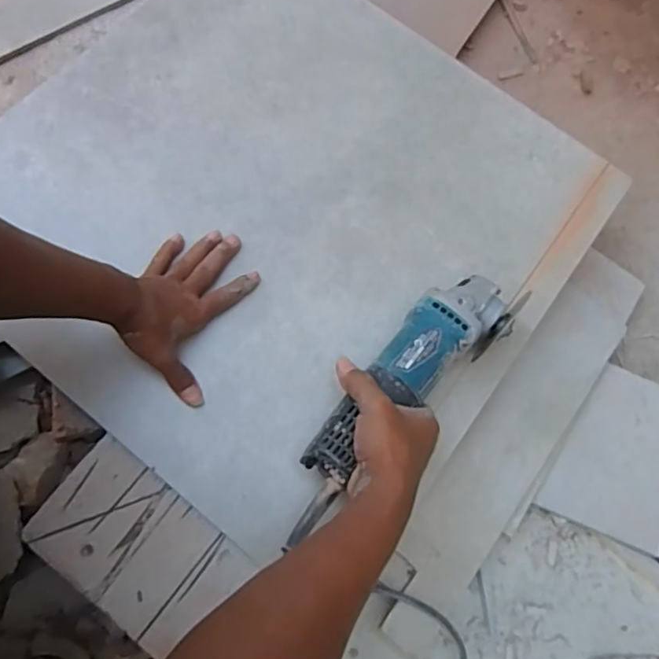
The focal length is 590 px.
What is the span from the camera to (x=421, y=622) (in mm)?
567

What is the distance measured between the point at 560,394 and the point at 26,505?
55.6 centimetres

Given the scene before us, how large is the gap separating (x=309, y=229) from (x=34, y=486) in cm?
37.0

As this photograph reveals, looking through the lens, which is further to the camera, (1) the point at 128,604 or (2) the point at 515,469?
(2) the point at 515,469

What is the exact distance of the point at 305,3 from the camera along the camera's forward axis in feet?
2.41

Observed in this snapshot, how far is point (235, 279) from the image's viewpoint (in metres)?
0.59

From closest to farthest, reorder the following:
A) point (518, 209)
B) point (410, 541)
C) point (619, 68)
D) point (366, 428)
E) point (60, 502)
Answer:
point (366, 428)
point (60, 502)
point (410, 541)
point (518, 209)
point (619, 68)

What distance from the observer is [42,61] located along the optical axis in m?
0.67

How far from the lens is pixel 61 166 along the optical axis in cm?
62.4

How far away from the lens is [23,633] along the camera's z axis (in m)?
0.52

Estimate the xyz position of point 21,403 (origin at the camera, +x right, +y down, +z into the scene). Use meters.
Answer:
(-0.314, 0.075, 0.590)

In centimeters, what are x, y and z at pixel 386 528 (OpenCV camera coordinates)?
(3.9, 13.8, 42.3)

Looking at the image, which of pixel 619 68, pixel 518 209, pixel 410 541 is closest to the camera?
pixel 410 541

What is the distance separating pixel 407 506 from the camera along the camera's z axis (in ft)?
1.47

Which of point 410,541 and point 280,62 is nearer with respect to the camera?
point 410,541

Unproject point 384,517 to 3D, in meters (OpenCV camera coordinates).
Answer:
(0.038, 0.132, 0.427)

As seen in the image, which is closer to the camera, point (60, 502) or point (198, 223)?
point (60, 502)

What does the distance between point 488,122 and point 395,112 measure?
0.369ft

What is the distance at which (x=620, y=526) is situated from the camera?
0.64m

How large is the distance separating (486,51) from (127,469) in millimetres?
753

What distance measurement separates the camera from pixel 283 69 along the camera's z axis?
2.272 ft

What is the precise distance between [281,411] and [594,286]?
41.4cm

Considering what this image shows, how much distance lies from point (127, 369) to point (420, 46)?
0.54 meters
